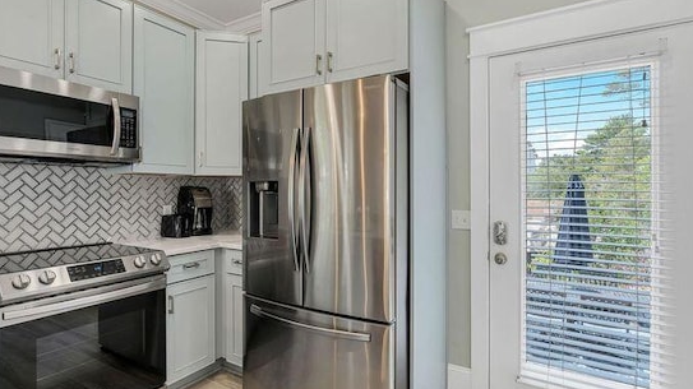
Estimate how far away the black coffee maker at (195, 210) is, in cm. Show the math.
Opposite edges: (195, 185), (195, 235)
Actual size ≈ 41.2 cm
Size in the image = 235 − 185 = 50 px
Focal length ≈ 400 px
Distance from the camera = focal length × actual size ÷ size in the image = 400 × 41.2 ÷ 50 = 329.6 cm
